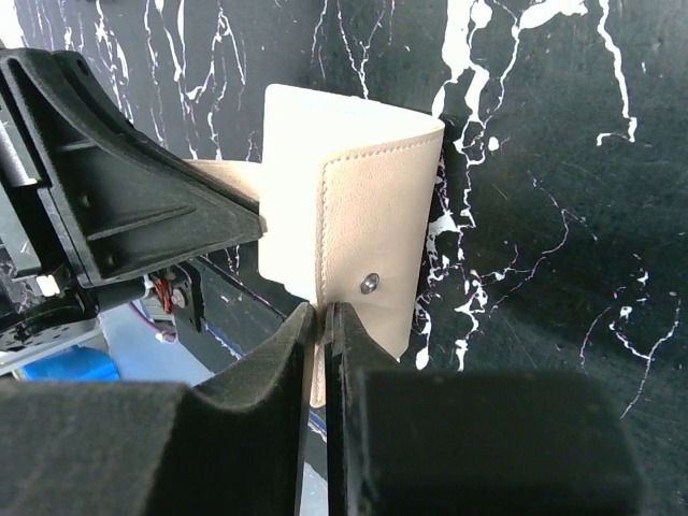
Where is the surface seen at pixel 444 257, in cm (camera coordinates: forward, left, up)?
(18.4, -4.3, 0.2)

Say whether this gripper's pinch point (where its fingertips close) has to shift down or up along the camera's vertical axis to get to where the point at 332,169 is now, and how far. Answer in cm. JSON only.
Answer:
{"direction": "up", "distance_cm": 4.5}

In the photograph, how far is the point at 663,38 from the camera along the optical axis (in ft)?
0.369

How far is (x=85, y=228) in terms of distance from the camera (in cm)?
18.4

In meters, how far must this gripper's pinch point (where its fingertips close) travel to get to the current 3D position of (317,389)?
0.033

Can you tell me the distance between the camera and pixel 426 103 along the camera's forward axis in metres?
0.166

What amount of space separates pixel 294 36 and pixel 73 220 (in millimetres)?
131

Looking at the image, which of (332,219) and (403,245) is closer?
(332,219)

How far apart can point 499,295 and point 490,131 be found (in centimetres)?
6.4

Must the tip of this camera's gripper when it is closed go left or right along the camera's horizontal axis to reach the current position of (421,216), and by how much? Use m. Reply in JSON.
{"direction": "right", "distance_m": 0.039}

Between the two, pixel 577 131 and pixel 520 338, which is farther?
pixel 520 338

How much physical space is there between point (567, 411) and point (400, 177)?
0.409 feet

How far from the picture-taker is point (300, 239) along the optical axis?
0.211m

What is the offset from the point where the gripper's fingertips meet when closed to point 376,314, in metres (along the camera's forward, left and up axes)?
(0.023, -0.021, -0.005)

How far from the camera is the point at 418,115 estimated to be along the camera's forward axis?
16.7 cm

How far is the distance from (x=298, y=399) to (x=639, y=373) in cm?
12.0

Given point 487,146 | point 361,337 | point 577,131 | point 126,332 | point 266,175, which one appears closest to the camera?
point 361,337

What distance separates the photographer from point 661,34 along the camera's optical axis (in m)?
0.112

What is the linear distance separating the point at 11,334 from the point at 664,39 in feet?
1.383

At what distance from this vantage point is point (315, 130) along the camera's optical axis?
0.184 meters

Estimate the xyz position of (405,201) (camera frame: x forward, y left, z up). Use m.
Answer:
(0.157, -0.023, 0.022)

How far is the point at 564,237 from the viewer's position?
0.146 meters

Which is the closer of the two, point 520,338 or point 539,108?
point 539,108

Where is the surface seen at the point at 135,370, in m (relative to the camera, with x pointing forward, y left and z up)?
(0.636, 0.316, -0.164)

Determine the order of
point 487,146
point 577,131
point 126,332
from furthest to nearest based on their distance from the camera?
1. point 126,332
2. point 487,146
3. point 577,131

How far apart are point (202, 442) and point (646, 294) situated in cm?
14.6

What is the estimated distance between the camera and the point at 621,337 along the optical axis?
144 mm
